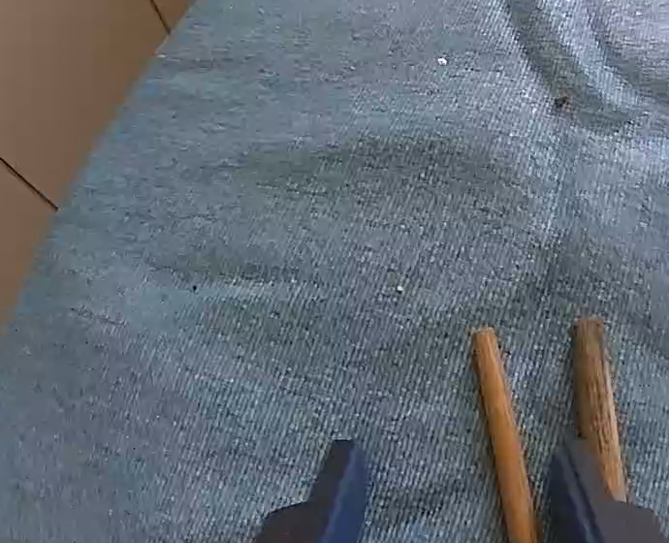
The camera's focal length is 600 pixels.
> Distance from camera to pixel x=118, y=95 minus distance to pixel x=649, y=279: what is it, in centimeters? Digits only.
84.8
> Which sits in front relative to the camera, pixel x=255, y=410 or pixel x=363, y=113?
pixel x=255, y=410
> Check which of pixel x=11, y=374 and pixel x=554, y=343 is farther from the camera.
pixel x=11, y=374
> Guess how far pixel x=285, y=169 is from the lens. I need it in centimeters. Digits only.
15.9
